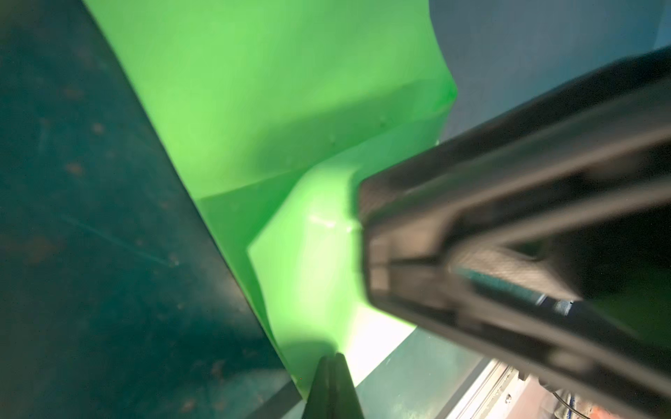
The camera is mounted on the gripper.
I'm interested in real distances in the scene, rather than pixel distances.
**Distance, point (x=204, y=225) to point (x=317, y=367)? Roughly is fine. Don't use digits.**
seven centimetres

**Between point (x=322, y=388) and point (x=107, y=302), what's closest to the camera?**
point (x=107, y=302)

**How far is it from point (x=215, y=377) over to point (x=322, y=388)? Roughly is fine. Don't use digits.**
three centimetres

**Out of point (x=215, y=377) and point (x=317, y=367), which one is the farther away?**
point (x=317, y=367)

